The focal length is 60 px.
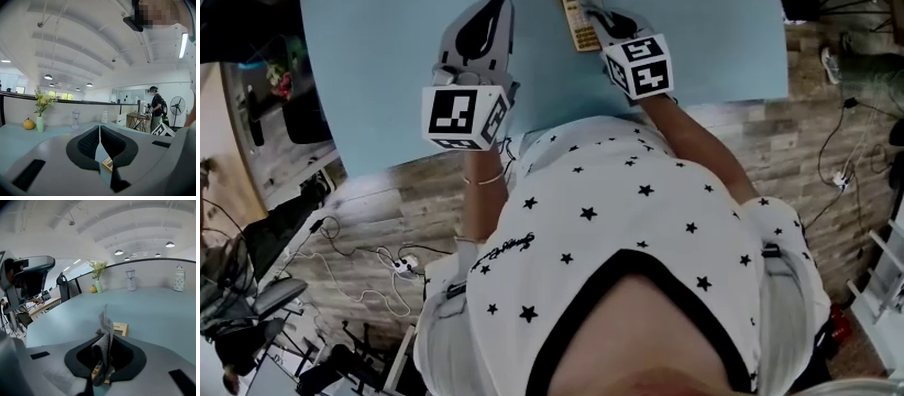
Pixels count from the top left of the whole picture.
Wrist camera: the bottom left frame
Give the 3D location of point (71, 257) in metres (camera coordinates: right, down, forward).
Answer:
(-1.367, -1.984, 2.763)

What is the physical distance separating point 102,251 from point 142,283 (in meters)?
4.897

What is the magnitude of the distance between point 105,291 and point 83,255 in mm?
3650

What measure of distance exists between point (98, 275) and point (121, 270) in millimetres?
237

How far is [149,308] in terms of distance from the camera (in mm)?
209

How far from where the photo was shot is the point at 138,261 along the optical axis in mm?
438

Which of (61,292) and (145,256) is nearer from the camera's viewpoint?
(61,292)

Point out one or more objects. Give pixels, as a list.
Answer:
- grey cloth [105,334]

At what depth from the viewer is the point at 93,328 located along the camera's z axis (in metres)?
0.207

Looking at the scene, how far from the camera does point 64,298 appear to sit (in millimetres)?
949

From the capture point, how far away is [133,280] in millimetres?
450

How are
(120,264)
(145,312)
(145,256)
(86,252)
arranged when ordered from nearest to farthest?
(145,312), (120,264), (86,252), (145,256)

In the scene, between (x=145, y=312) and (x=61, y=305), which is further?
(x=61, y=305)

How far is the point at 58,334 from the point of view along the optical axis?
0.223 meters

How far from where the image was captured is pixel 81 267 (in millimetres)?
5306

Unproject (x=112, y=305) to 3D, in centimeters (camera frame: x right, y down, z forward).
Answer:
(7.7, 4.2, 32.5)

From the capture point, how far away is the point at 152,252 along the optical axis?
127.92 inches

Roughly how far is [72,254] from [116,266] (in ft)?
10.632
